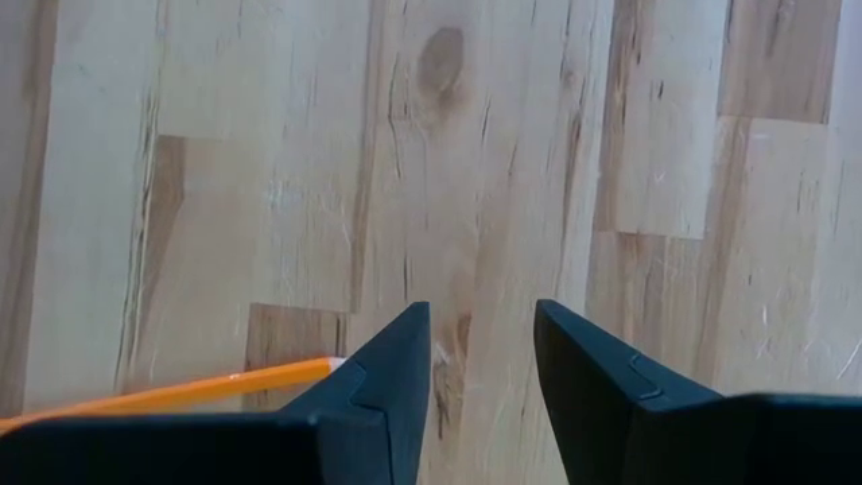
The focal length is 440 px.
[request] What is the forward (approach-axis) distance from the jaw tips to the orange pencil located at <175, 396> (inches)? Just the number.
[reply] 1.7
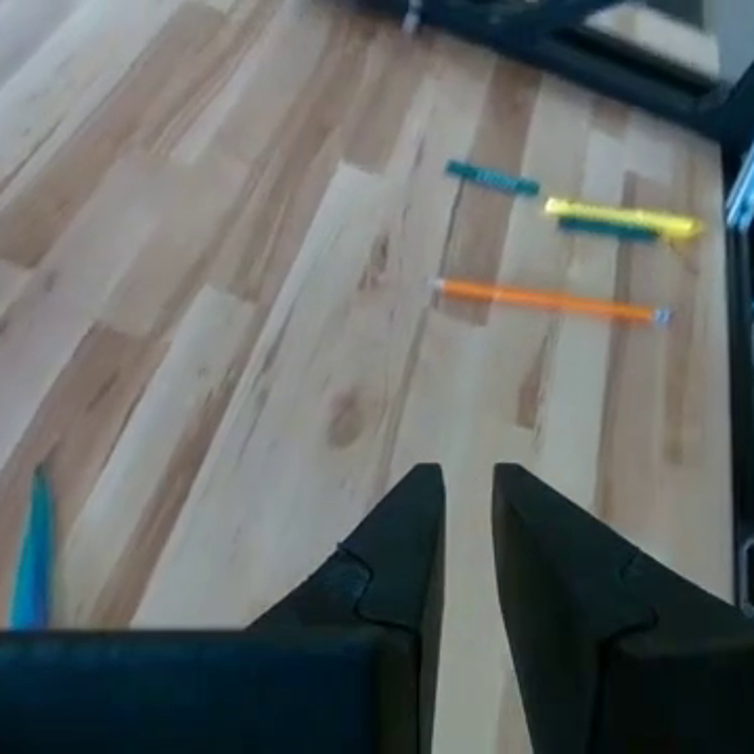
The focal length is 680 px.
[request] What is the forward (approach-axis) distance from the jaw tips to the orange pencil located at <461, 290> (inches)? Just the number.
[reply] 14.2
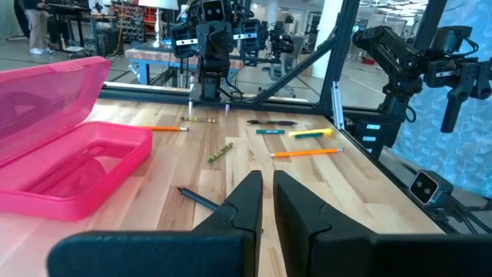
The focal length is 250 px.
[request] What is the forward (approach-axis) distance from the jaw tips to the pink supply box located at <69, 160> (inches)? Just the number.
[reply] 10.8
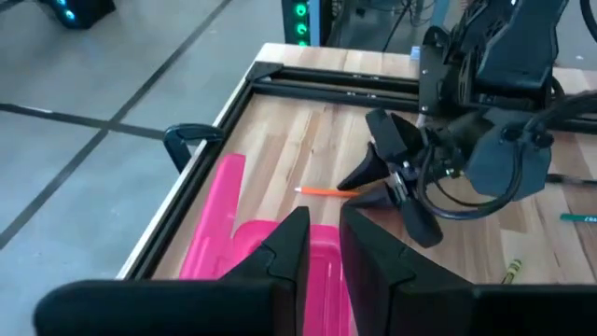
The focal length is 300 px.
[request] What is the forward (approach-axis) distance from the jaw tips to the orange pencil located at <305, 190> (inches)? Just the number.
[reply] 11.9
